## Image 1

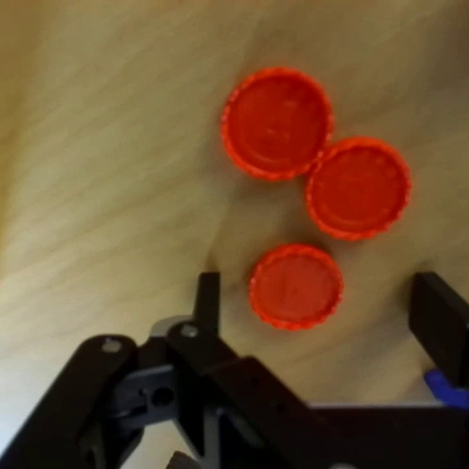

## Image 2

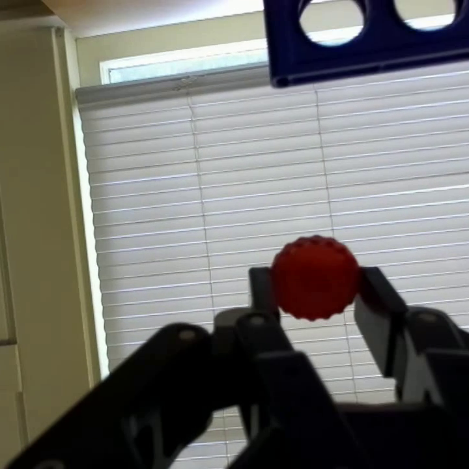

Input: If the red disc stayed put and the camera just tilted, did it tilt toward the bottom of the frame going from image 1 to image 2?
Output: no
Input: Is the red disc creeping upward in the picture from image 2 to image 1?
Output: yes
